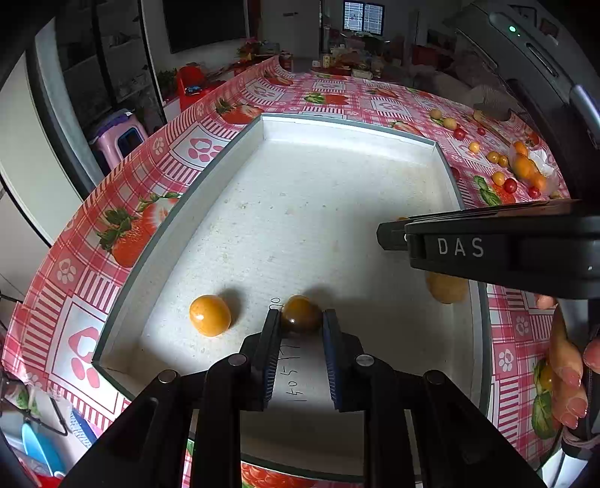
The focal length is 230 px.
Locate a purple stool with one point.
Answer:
(120,133)

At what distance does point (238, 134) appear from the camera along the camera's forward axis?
0.659 ft

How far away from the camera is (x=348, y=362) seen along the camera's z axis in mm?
78

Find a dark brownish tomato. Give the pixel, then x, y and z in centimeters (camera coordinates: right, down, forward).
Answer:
(300, 313), at (-0.1, 2.8, 11.3)

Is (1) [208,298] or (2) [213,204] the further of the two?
(2) [213,204]

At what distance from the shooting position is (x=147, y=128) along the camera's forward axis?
4.355 ft

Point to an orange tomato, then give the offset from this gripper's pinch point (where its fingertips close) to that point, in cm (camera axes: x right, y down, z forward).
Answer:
[210,315], offset (-4.8, -0.4, -2.0)

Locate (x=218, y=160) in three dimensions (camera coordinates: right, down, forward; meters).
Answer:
(-0.073, -0.083, 0.179)

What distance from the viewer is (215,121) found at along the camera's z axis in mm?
263

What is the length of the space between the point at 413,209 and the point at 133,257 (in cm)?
23.9

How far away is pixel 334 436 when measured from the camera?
92 mm

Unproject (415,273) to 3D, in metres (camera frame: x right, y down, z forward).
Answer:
(0.078, 0.012, 0.147)

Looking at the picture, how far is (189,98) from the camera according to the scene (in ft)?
4.58

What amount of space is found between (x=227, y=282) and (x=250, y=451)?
104mm

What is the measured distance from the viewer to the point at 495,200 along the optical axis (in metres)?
0.21

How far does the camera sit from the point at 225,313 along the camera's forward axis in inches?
4.65

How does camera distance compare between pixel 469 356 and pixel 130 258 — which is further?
pixel 130 258

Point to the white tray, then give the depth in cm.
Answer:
[322, 195], 19.1 cm

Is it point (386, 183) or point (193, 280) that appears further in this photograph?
point (386, 183)

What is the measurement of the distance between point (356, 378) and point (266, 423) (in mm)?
63

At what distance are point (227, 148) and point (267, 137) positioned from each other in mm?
85
